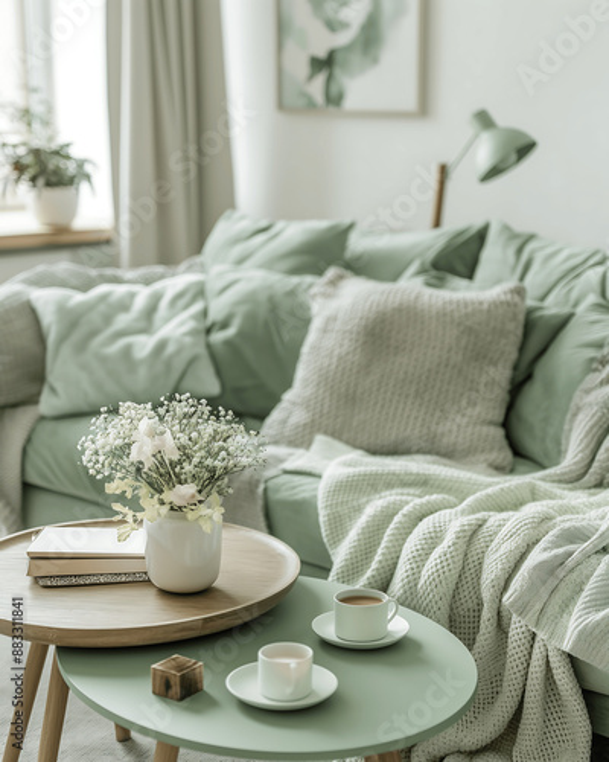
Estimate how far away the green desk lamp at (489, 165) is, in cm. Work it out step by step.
Edge pixels: (431, 226), (532, 137)
Real span ~ 33.7 cm
Span in pixels = sqrt((532 - 431)**2 + (226 - 137)**2) = 135 px
Focal length ~ 1090 px
Distance from the camera = focal length * real span / span in pixels = 1090 * 33.7 / 135 = 272.1 cm
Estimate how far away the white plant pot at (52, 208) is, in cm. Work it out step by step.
Edge pixels: (32, 204), (77, 204)
Real span ~ 16.4 cm
Span in pixels = 77 - 32 = 45 px
Distance from the camera = focal length * real span / span in pixels = 1090 * 16.4 / 45 = 397.2 cm
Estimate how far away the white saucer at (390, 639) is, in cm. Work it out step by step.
Edge pixels: (311, 628), (408, 631)
Real span ~ 14.7 cm
Span in pixels = sqrt((408 - 311)**2 + (631 - 628)**2) = 97 px
Distance from the camera = focal length * real span / span in pixels = 1090 * 14.7 / 97 = 165.2 cm
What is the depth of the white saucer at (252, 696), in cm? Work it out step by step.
Edge pixels: (225, 685), (337, 689)
Real span ~ 15.2 cm
Span in pixels = sqrt((337 - 225)**2 + (689 - 685)**2) = 112 px
Distance from the camera = focal length * real span / span in pixels = 1090 * 15.2 / 112 = 147.9 cm
